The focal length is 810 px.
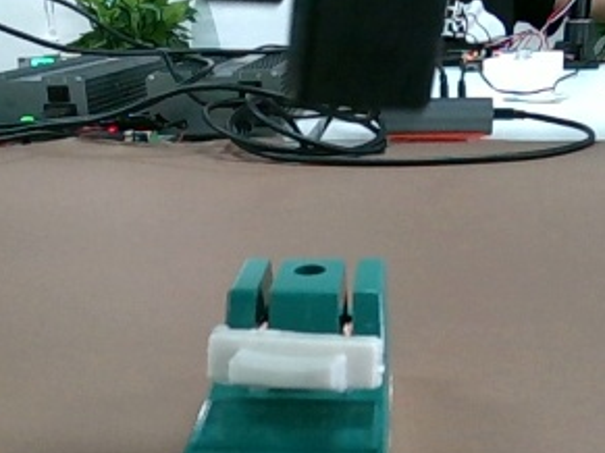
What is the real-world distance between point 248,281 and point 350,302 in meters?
0.032

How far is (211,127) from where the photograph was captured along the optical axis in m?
0.691

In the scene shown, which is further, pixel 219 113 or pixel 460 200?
pixel 219 113

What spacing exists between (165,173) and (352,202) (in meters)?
0.161

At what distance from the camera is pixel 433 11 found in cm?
17.1

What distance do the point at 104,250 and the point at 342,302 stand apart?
0.745 ft

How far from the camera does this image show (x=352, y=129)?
0.682 metres

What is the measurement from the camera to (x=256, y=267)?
228 mm

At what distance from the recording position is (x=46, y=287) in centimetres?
35.8

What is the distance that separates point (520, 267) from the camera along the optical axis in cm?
36.0

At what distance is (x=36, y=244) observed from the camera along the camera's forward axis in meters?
0.426

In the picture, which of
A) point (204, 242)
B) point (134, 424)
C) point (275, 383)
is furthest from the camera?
point (204, 242)

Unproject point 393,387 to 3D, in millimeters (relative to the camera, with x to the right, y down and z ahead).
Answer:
(29, 52, 256)

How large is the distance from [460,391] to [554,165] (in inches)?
13.24

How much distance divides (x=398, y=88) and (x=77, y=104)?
615 millimetres

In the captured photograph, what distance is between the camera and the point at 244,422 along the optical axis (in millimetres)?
178

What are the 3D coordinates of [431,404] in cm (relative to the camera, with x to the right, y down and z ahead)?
(4.0, 5.5, 24.4)

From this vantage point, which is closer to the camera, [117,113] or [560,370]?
[560,370]

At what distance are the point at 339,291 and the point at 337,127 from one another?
19.44 inches

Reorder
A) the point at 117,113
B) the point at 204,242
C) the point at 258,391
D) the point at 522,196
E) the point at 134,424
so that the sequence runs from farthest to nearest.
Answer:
the point at 117,113, the point at 522,196, the point at 204,242, the point at 134,424, the point at 258,391

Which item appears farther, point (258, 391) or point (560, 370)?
point (560, 370)

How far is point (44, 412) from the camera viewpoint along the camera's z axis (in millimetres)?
249

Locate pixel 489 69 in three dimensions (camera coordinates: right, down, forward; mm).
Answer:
(237, -197, 1036)
